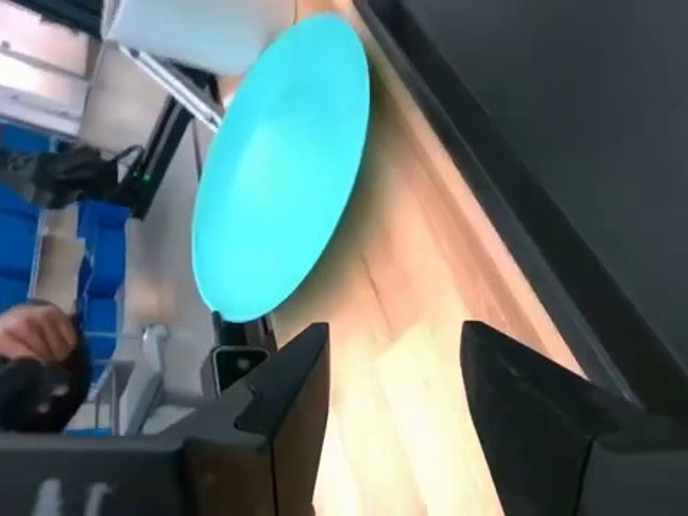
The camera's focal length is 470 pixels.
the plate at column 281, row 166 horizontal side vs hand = Left
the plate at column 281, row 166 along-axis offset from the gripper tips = 30.1 centimetres
